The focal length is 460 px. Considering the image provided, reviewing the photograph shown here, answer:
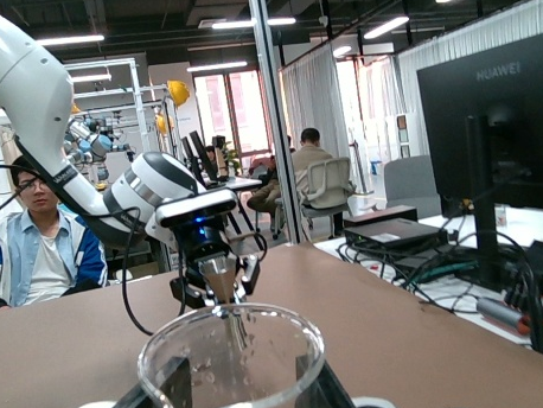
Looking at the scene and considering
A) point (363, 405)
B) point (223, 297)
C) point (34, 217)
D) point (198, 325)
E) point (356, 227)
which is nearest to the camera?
point (363, 405)

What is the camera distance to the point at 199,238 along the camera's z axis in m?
0.640

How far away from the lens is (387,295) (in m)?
0.892

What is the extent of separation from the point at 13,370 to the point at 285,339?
858mm

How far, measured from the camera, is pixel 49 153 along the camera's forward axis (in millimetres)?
671

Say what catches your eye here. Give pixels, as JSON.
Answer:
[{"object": "glass cup", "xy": [231, 393]}]

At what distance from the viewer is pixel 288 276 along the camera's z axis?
3.641ft

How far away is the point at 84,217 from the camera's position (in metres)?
0.703

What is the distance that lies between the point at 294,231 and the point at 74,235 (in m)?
1.032

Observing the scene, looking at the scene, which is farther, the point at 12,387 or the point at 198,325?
the point at 12,387

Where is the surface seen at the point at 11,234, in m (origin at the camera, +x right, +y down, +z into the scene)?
(-1.024, 0.119, 1.804)

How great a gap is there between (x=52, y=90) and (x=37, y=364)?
49.9 cm

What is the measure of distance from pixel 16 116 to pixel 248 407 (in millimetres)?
664

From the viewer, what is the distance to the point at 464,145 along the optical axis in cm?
99.9

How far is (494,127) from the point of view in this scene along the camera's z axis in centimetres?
89.5

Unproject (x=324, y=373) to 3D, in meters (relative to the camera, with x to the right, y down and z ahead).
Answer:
(0.016, 0.052, 0.140)

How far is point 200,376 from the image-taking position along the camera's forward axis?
152mm
